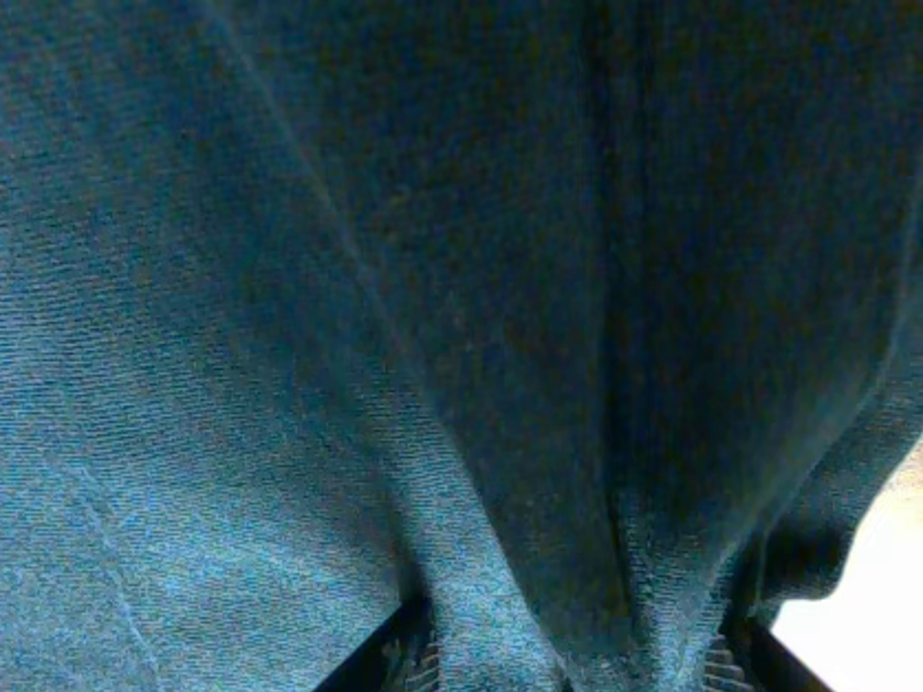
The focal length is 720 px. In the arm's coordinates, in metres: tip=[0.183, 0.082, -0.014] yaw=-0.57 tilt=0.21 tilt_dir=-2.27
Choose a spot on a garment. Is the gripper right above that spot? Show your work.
Garment: pixel (459, 300)
Going straight down, the gripper lands at: (567, 651)
Gap right in the image: about -0.009 m
Gap up in the image: about 0.055 m
Image right, in the arm's axes = (cos(yaw), sin(yaw)) = (cos(-0.57), sin(-0.57)) = (0.842, -0.540)
Image up, in the arm's axes = (-sin(yaw), cos(yaw)) = (0.540, 0.842)
Move = gap right * image right + gap up * image up = -0.009 * (0.842, -0.540) + 0.055 * (0.540, 0.842) = (0.022, 0.051) m
New position = tip + move = (0.183, 0.082) + (0.022, 0.051) = (0.205, 0.133) m
Length of the move = sqrt(0.022^2 + 0.051^2) = 0.056 m
Lined up (within 0.02 m)? 0.056 >= 0.02, so no
